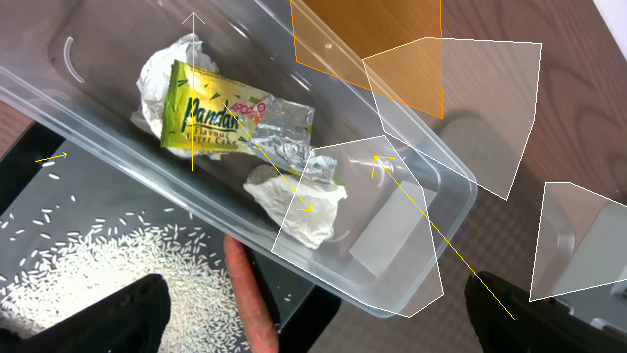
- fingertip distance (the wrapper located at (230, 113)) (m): 0.170
